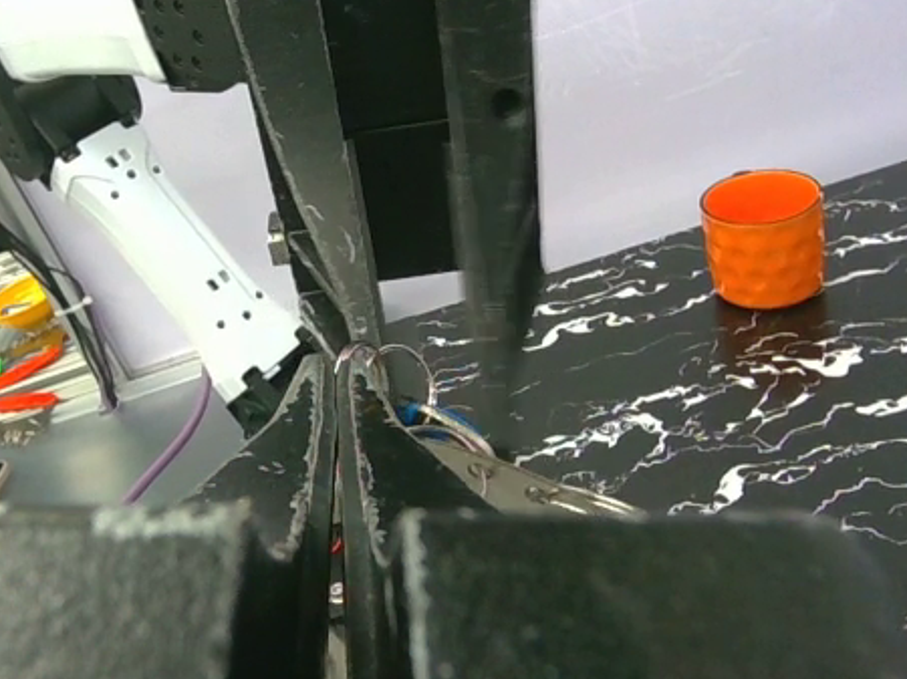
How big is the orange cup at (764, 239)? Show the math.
True size ≈ 11.1 cm
Endpoints: (758, 172), (772, 307)
Size in pixels = √((772 − 758)² + (307 − 172)²) = 136 px
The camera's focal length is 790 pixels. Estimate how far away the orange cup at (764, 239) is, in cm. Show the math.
Depth = focal length × true size ÷ size in pixels = 790 × 11.1 ÷ 136 = 64.5 cm
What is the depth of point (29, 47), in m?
0.442
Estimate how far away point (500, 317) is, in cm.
17.3
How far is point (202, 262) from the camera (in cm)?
51.8
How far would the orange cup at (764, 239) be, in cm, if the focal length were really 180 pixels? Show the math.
Depth = focal length × true size ÷ size in pixels = 180 × 11.1 ÷ 136 = 14.7 cm
